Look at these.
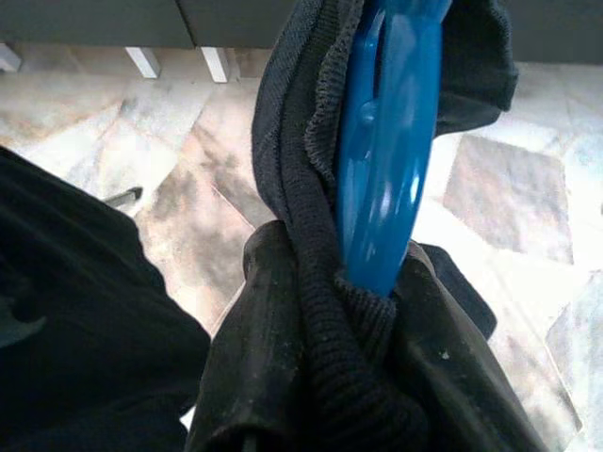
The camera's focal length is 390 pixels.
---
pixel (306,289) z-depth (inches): 2.4
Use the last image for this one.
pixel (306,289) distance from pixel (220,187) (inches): 35.0
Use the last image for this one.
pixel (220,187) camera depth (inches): 36.2
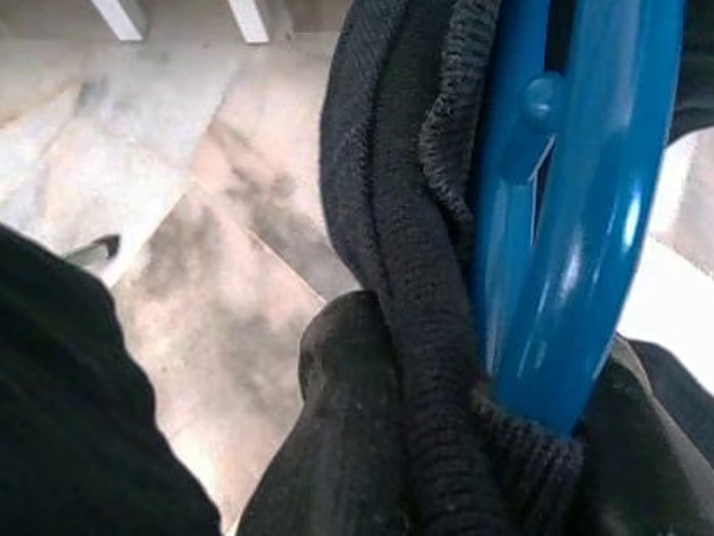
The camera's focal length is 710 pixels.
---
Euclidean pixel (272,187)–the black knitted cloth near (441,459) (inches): 36.4
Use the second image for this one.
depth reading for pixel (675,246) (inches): 33.3
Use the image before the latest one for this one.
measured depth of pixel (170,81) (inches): 40.4
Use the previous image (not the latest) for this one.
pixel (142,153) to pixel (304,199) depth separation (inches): 34.7
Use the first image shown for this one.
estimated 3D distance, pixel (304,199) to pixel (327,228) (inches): 0.4
